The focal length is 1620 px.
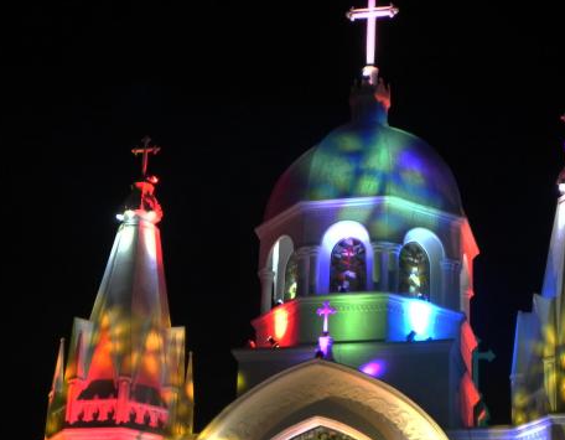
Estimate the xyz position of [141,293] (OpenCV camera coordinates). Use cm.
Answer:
(-337, 175, 3873)

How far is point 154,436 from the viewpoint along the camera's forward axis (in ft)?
120

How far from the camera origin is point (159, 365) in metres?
37.9

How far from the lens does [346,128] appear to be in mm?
41576

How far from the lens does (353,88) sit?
42.6 metres

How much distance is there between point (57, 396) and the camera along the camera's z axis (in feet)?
124

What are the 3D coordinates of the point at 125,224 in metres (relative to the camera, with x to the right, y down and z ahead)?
(-3.88, 0.12, 40.09)

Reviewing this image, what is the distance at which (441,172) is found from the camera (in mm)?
41005

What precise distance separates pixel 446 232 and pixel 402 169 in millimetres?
1914

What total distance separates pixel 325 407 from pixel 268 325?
4824 millimetres

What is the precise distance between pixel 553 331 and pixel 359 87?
979 centimetres

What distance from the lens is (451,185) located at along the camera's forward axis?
135 feet

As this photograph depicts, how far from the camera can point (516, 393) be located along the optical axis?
35.9 metres

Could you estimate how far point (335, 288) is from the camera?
3900 cm

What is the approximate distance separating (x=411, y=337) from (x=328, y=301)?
2246 mm

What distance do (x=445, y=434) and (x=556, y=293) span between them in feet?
14.7

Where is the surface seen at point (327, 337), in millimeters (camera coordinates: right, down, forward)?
(1016, 2644, 36313)

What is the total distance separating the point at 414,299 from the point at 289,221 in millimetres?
4009
